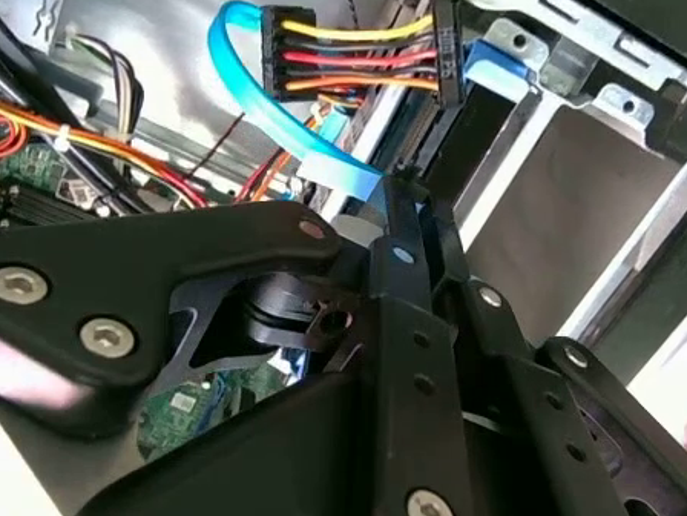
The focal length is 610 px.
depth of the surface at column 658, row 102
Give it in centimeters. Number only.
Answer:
15.8
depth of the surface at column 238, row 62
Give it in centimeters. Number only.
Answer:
16.2
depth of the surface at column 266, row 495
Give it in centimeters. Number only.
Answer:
6.7
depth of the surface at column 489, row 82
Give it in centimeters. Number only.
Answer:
15.5
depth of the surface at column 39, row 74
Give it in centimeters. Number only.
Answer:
21.7
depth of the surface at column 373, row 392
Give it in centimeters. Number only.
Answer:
8.1
